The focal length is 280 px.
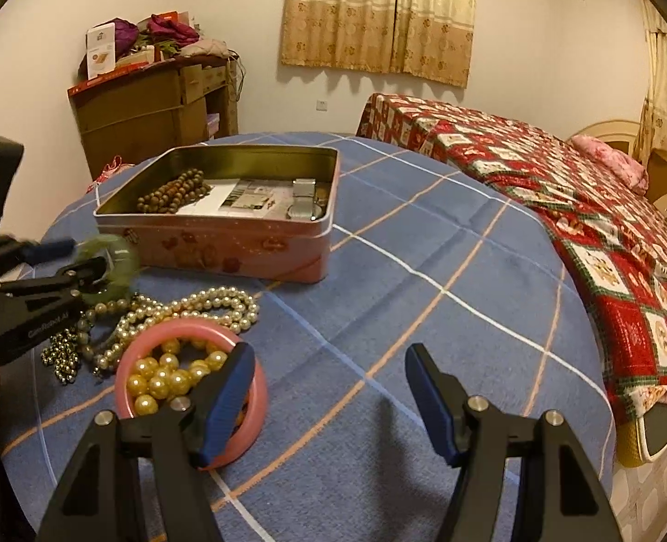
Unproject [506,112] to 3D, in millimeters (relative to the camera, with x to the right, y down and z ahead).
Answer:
(1678, -1532, 2024)

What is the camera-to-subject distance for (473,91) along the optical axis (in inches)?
75.62

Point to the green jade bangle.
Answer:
(114, 263)

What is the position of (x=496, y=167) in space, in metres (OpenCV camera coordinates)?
(0.323, -0.205, 0.466)

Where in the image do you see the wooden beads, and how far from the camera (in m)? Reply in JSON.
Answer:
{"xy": [174, 194], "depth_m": 0.249}

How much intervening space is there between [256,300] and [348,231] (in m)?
0.107

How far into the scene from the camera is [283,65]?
174.0 centimetres

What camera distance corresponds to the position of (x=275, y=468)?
0.103 metres

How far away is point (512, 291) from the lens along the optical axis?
7.68 inches

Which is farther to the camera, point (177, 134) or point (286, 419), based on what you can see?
point (177, 134)

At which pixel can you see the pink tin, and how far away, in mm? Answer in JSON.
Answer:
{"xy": [225, 249], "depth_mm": 181}

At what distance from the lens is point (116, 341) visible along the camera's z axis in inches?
5.20

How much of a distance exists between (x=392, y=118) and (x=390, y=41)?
4.336ft

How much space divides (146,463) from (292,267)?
151 mm

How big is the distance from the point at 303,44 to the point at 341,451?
7.560 ft

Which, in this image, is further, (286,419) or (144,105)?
(144,105)

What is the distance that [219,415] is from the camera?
0.072 metres

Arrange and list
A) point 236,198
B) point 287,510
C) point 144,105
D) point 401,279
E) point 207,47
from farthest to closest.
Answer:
point 207,47 → point 144,105 → point 236,198 → point 401,279 → point 287,510

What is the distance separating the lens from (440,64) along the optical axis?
1.716m

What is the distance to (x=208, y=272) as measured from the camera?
0.642ft
